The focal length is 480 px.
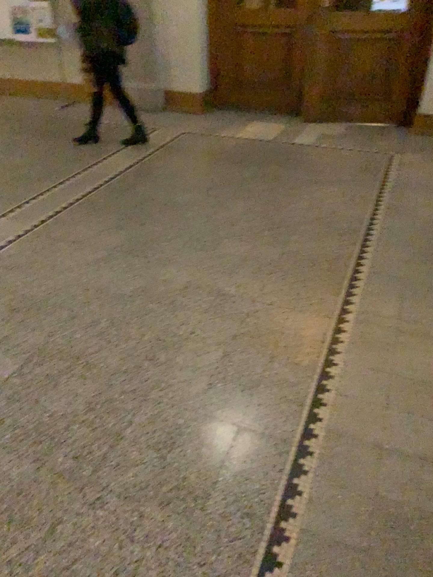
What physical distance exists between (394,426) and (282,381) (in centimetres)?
47

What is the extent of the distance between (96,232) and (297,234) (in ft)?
4.36

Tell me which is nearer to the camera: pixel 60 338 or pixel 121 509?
pixel 121 509

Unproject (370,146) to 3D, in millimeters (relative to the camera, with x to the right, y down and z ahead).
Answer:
(1529, -1347, 4730)

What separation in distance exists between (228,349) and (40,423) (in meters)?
0.84

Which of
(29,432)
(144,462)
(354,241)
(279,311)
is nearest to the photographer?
(144,462)

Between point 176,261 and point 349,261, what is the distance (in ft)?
3.39

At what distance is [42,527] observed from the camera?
1475 millimetres

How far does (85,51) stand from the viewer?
13.6ft

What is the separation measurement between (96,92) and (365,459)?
3945 mm

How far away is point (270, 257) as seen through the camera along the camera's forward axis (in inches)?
114

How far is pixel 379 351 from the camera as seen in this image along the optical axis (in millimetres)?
2160

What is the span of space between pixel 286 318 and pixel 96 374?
95 centimetres

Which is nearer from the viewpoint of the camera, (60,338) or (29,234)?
(60,338)

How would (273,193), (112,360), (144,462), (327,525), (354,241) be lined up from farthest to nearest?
(273,193), (354,241), (112,360), (144,462), (327,525)

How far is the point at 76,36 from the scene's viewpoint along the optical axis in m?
4.18

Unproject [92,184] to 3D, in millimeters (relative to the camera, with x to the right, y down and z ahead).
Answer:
(-1003, -795, 3889)

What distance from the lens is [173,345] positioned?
221 centimetres

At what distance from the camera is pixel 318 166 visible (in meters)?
4.21

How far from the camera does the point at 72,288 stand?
2.60m

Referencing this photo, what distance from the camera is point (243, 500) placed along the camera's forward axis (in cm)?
155

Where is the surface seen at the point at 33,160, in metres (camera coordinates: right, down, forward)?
(-1.67, -1.13, 4.40)

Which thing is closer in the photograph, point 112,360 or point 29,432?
point 29,432
